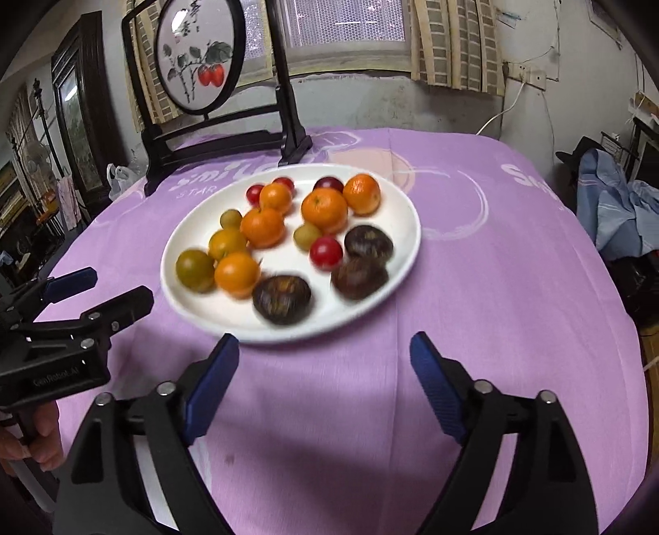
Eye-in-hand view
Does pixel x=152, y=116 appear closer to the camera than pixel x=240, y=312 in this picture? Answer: no
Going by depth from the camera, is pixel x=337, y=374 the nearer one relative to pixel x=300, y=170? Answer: yes
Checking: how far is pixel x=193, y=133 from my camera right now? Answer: 101.0 cm
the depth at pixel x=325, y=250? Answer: 20.6 cm
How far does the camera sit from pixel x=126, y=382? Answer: 15.7 cm
